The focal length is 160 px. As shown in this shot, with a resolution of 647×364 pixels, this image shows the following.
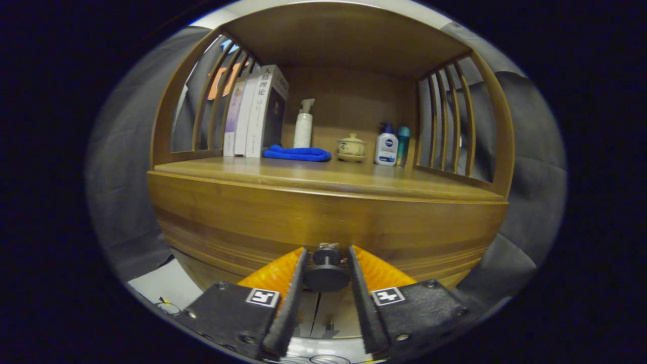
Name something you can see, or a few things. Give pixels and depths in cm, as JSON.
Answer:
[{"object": "knob", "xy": [325, 268], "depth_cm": 10.2}]

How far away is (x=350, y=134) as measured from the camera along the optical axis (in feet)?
1.375

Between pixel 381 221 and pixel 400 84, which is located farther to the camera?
pixel 400 84

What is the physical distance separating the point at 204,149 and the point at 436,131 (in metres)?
0.567

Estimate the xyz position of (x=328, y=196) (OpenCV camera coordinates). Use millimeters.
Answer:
(0, 11, 123)

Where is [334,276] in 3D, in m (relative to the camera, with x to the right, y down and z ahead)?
(0.005, 0.078, 0.102)

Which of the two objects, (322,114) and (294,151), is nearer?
(294,151)

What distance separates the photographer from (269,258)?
13.6cm

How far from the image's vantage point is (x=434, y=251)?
138 mm

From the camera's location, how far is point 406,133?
16.69 inches

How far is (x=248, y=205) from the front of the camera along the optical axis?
0.416ft

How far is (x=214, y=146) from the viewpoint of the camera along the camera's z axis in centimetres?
29.4

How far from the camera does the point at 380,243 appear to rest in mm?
133

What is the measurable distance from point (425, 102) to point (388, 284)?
1.790 ft

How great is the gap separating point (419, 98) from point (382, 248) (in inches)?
20.79

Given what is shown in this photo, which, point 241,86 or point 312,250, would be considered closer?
point 312,250

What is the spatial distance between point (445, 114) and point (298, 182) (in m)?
0.400

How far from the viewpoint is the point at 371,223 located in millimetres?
128
